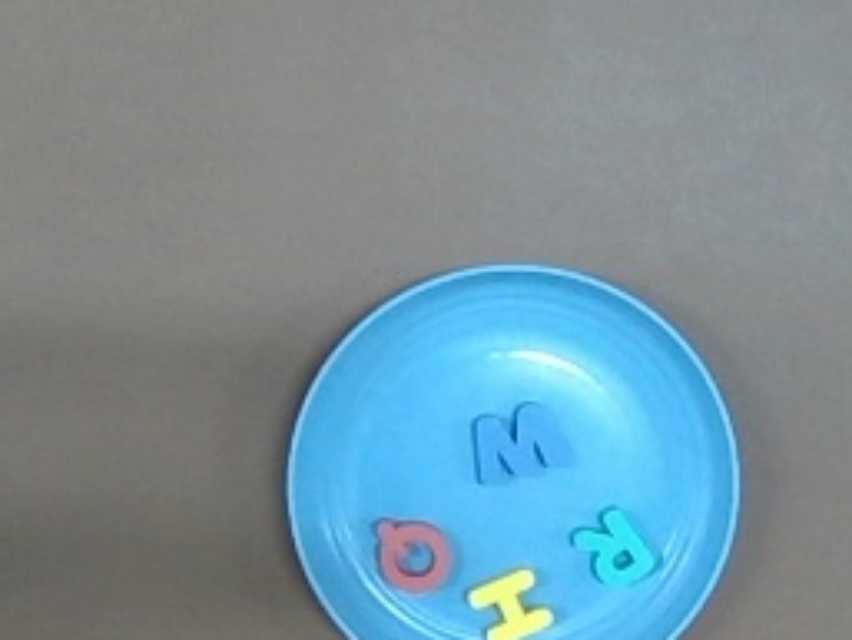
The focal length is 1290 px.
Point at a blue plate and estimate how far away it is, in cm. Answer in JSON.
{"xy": [512, 459], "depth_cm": 57.5}
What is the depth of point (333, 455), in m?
0.569
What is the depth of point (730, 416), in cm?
57.7
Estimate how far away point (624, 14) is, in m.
0.547
